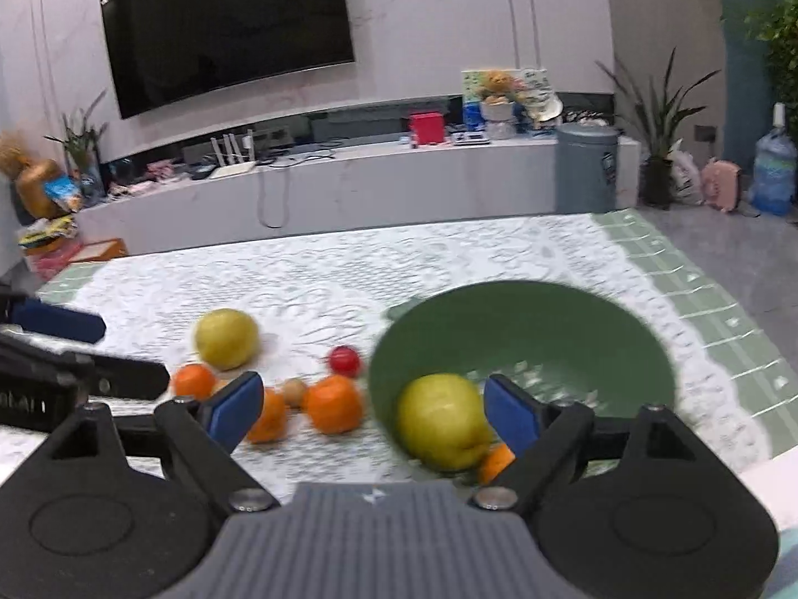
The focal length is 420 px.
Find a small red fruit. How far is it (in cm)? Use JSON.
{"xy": [345, 361], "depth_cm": 35.5}
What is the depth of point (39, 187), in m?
1.746
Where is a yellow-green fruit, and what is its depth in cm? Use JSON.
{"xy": [441, 421], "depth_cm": 23.9}
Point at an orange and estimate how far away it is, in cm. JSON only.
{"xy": [333, 404], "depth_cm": 29.5}
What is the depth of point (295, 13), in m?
1.457
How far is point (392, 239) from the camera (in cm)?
61.5
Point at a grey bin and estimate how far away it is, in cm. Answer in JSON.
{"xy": [586, 155], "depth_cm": 128.8}
